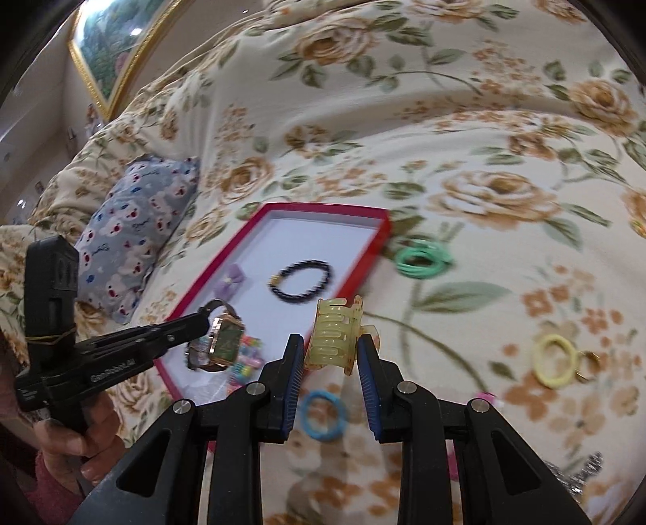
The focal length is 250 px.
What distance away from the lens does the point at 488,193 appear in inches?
9.06

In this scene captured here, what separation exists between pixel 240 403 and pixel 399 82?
52.3cm

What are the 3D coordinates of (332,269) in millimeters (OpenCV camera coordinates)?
(5, -8, 266)

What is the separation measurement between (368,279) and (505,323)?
13.5 cm

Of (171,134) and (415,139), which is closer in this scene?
(415,139)

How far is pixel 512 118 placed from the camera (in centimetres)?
28.2

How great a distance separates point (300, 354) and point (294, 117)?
52.5cm

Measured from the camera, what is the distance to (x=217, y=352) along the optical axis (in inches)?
5.78

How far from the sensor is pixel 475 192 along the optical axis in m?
0.241

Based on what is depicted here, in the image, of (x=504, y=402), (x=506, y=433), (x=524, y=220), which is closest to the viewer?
(x=506, y=433)

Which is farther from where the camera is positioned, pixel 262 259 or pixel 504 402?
pixel 262 259

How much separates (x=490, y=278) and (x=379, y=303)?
0.102m

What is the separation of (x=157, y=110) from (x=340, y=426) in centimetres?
108.3

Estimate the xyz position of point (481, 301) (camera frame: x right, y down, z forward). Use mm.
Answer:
(123, 20, 170)

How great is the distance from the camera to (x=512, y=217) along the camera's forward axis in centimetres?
19.7

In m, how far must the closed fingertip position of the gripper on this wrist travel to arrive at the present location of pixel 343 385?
0.066

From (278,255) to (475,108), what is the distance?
17.58 inches

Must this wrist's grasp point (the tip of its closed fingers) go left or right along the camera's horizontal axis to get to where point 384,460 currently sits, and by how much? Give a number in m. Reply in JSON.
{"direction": "right", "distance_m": 0.035}

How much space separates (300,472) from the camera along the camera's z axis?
13.6cm

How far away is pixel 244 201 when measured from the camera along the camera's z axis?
532 millimetres

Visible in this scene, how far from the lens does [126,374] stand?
9.9 cm

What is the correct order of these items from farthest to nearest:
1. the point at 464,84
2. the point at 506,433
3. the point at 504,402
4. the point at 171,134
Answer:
1. the point at 171,134
2. the point at 464,84
3. the point at 504,402
4. the point at 506,433

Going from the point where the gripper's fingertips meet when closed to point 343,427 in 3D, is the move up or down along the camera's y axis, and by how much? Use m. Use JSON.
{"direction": "down", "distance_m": 0.069}

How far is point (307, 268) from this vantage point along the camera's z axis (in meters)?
0.281

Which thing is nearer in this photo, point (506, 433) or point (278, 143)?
point (506, 433)

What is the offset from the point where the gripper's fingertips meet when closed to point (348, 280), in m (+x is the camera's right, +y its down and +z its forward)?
(0.017, -0.033, 0.089)

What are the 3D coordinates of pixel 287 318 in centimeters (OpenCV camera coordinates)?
(-4.1, 4.2, 24.7)
